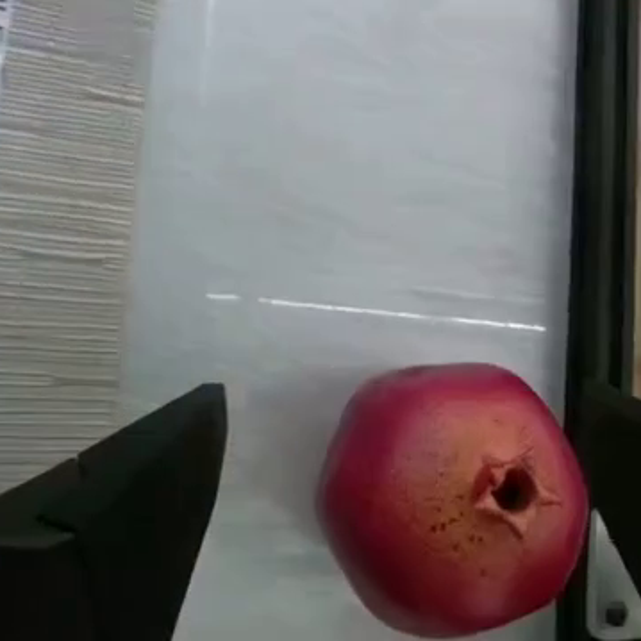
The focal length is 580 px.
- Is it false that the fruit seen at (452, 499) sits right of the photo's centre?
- No
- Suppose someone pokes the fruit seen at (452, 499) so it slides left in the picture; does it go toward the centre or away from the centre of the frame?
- Toward the centre
